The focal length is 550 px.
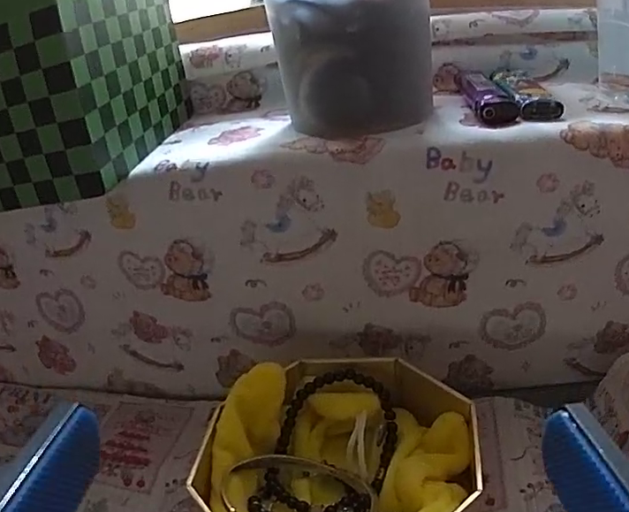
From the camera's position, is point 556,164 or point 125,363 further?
point 125,363

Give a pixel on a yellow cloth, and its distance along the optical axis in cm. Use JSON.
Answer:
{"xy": [438, 447], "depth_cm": 22.4}

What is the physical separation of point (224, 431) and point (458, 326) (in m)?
0.129

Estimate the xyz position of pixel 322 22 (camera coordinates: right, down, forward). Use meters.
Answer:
(0.003, -0.105, 0.228)

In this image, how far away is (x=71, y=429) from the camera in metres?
0.095

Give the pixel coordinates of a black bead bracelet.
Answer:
[319, 408]

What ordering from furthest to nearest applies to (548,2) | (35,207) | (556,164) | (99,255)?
1. (548,2)
2. (99,255)
3. (35,207)
4. (556,164)

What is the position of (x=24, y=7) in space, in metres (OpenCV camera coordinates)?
(-0.126, -0.107, 0.191)

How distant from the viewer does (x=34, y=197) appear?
241mm

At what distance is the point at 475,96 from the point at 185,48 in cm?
19.8

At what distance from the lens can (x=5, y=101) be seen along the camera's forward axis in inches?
8.46

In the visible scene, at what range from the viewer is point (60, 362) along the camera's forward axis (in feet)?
1.076

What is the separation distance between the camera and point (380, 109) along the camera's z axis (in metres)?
0.248

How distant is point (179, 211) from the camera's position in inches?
10.24

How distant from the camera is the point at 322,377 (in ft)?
0.845

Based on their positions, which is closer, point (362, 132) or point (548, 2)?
point (362, 132)

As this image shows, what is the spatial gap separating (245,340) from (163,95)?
0.490 feet

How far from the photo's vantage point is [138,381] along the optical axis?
1.068 ft

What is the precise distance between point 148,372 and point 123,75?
0.581ft

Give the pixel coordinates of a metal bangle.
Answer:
(301, 465)
